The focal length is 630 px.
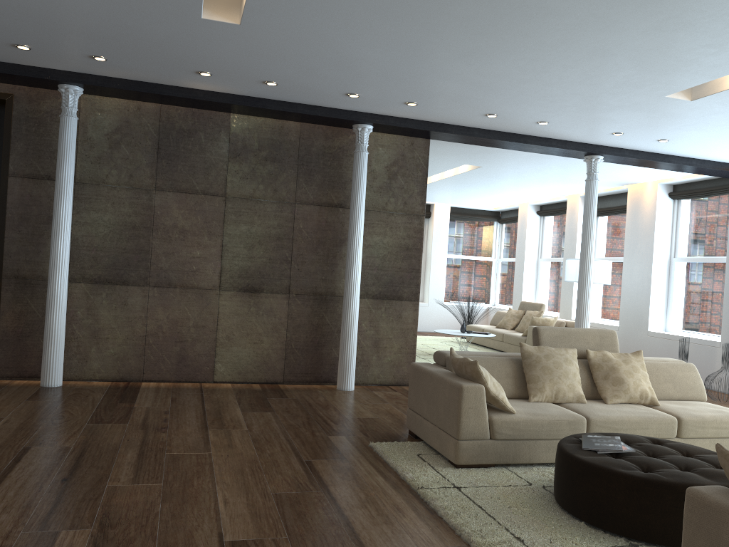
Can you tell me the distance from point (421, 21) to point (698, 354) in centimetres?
699

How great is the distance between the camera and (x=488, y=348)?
11.9 metres

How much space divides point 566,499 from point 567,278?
687cm

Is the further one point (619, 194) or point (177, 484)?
point (619, 194)

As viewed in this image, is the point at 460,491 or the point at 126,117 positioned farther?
the point at 126,117

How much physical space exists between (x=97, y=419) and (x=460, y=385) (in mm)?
2864

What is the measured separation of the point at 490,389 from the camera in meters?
4.33

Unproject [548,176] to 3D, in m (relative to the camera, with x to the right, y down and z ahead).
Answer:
(2.90, -1.53, 9.94)

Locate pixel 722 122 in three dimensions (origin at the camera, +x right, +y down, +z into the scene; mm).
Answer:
(3520, -1482, 6213)

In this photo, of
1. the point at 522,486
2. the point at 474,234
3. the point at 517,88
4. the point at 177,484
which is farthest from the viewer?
the point at 474,234

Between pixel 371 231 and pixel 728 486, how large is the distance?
15.4ft

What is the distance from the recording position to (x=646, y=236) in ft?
33.1

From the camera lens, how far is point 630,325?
33.8ft

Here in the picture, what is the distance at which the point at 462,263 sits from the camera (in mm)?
15269

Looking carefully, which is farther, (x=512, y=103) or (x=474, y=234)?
(x=474, y=234)

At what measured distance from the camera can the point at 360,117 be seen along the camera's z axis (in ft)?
22.0

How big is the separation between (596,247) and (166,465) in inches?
387

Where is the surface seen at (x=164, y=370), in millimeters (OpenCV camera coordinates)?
(-2098, 1014, 6634)

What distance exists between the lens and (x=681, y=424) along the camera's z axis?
4725mm

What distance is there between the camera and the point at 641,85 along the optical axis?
5234mm

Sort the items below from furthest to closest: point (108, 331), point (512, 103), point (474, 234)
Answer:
point (474, 234), point (108, 331), point (512, 103)

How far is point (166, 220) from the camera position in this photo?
6605 millimetres

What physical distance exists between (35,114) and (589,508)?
19.7 ft
